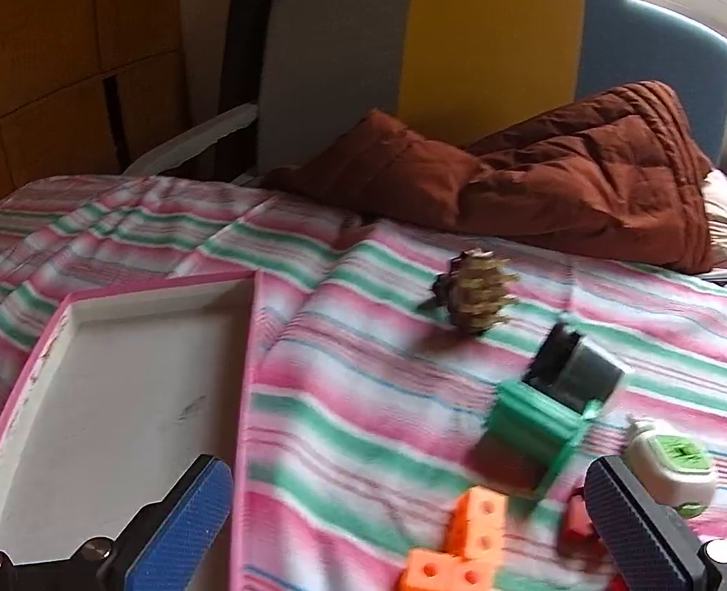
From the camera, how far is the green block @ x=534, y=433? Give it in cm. 22
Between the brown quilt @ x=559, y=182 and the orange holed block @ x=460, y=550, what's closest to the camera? orange holed block
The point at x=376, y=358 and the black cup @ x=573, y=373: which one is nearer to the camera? black cup @ x=573, y=373
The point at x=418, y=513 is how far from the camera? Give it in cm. 21
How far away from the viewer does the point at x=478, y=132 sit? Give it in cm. 89
